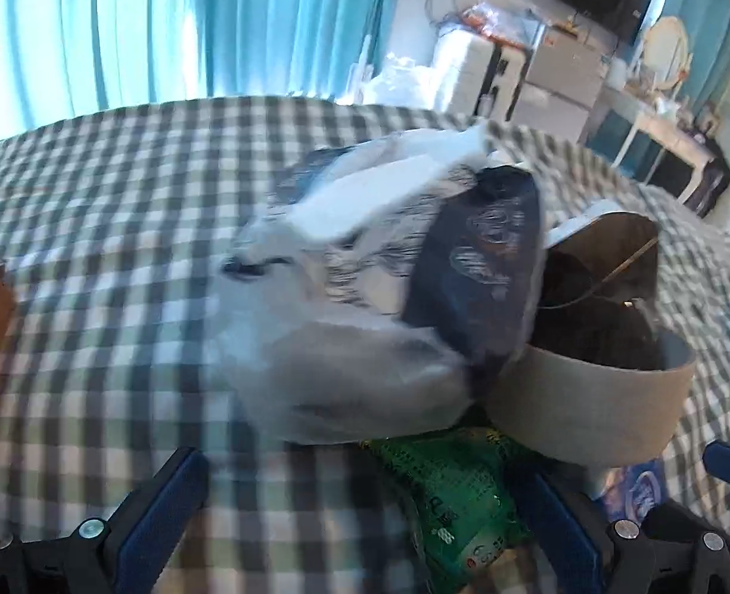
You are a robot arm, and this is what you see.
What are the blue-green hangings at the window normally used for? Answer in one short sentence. They are used to block light and give privacy.
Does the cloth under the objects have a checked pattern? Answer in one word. Yes
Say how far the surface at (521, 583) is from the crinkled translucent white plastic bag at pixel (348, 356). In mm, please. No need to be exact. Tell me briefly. About 104 millimetres.
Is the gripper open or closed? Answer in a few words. It is open.
